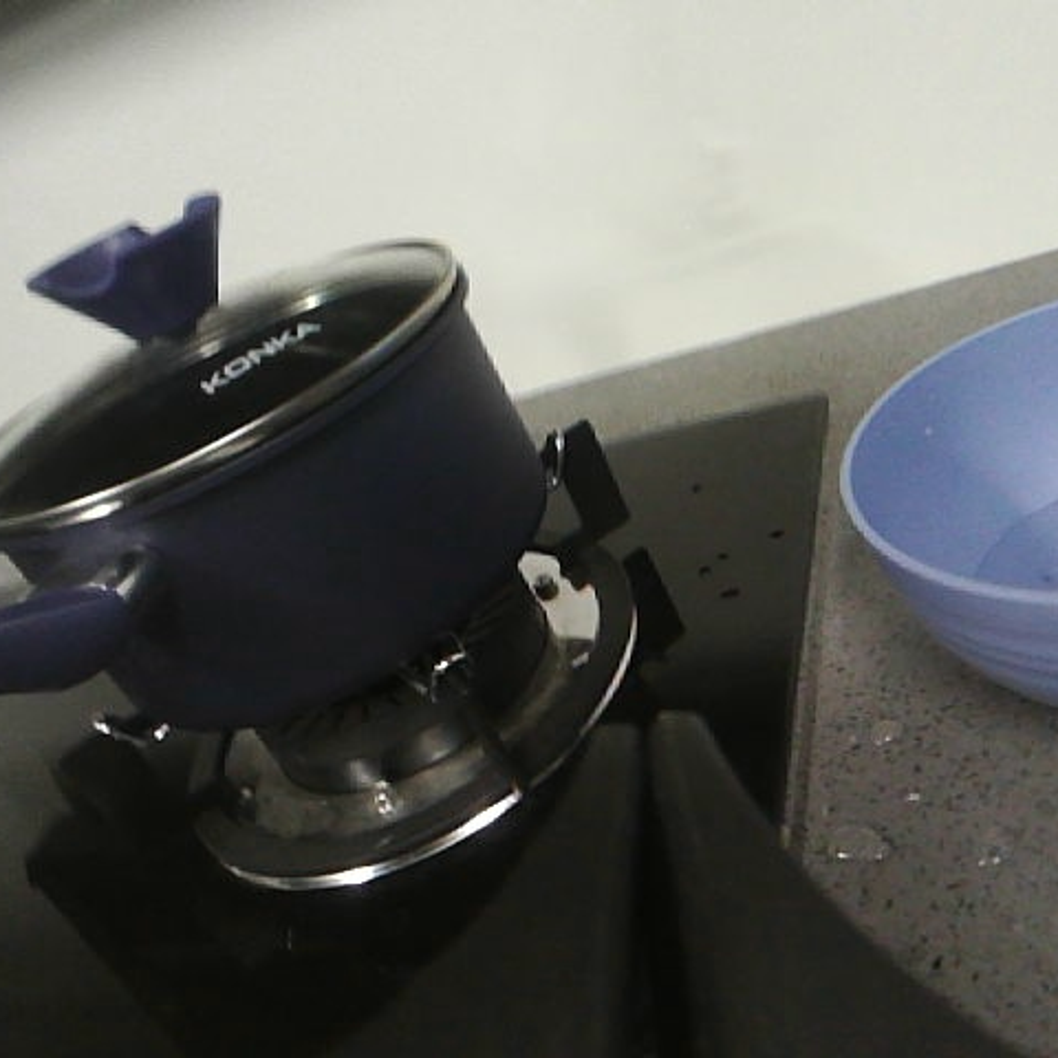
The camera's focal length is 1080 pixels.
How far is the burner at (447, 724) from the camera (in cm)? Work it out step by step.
Actual span ≈ 16.3 cm
Edges: (218, 860), (634, 614)
Apparent span = √((634 − 218)² + (860 − 614)²) = 483 px
Distance from the camera = focal length × actual span / apparent span = 1080 × 16.3 / 483 = 36.4 cm
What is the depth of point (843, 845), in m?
0.292
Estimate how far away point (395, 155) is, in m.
0.575
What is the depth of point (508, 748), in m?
0.356
